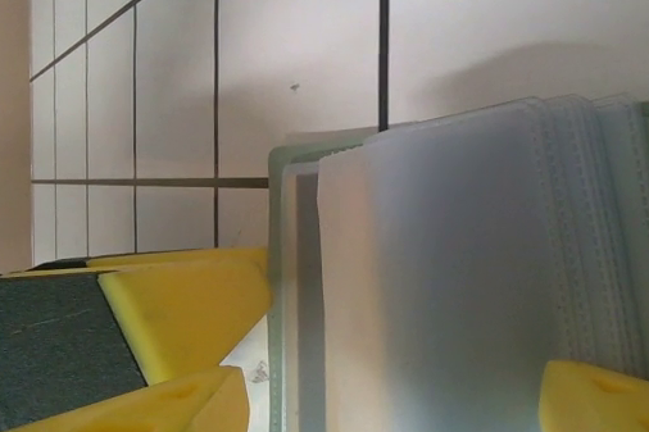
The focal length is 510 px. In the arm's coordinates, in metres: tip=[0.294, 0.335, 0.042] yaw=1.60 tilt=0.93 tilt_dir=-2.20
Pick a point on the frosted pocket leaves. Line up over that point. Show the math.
Frosted pocket leaves: pixel (461, 300)
Where the gripper would land: (413, 383)
Offset right in the picture ≈ 0.009 m
Offset up in the picture ≈ 0.016 m
Picture right, in the arm's axes = (cos(yaw), sin(yaw)) = (cos(1.60), sin(1.60)) = (-0.029, 1.000)
Picture up, in the arm's axes = (-sin(yaw), cos(yaw)) = (-1.000, -0.029)
Move = offset right × picture right + offset up × picture up = 0.009 × (-0.029, 1.000) + 0.016 × (-1.000, -0.029) = (-0.016, 0.009) m
Goal = tip + move = (0.294, 0.335) + (-0.016, 0.009) = (0.278, 0.344) m
Distance to move = √((-0.016)² + 0.009²) = 0.018 m
Lined up to begin with (within 0.02 m)? 0.018 < 0.02, so yes
